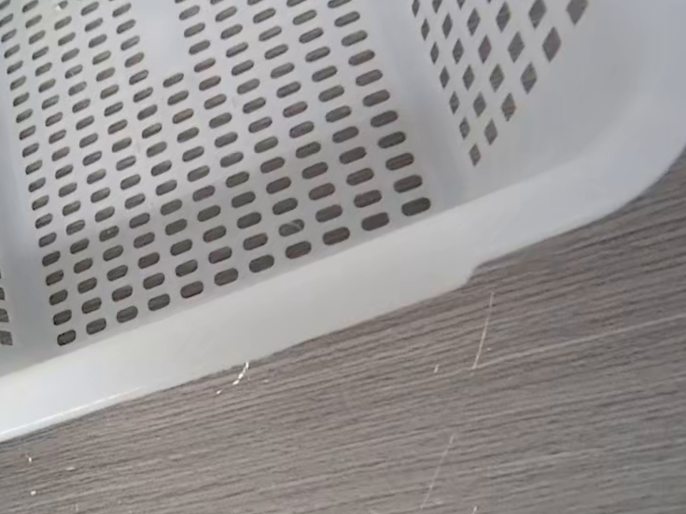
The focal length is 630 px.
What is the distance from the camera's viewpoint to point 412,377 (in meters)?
0.255

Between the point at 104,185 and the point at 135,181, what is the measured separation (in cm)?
1.5

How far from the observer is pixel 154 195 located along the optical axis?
278 mm

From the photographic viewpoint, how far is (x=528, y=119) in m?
0.222

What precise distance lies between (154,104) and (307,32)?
0.074 meters

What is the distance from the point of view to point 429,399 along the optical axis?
0.252 m

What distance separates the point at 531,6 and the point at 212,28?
0.146 m

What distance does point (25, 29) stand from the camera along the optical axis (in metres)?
0.308

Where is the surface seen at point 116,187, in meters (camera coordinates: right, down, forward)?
(-0.105, -0.031, 0.280)

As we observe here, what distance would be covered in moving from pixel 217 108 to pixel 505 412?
166 millimetres

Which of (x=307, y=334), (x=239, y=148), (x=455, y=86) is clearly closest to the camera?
(x=307, y=334)

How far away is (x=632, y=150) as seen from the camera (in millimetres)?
164

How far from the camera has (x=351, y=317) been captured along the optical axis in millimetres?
158

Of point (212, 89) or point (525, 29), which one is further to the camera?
point (212, 89)

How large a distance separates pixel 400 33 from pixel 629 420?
0.163 meters

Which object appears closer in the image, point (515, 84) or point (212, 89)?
point (515, 84)

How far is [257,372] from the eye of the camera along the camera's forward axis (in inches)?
10.25

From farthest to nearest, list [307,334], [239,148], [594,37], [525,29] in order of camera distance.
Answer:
[239,148] → [525,29] → [594,37] → [307,334]

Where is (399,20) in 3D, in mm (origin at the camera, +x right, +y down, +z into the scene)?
(18, -91, 291)

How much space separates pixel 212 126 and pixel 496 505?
18.4 centimetres

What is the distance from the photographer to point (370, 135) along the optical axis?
277mm

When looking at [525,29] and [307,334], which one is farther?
[525,29]

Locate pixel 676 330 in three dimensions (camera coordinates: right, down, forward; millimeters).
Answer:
(106, 25, 252)
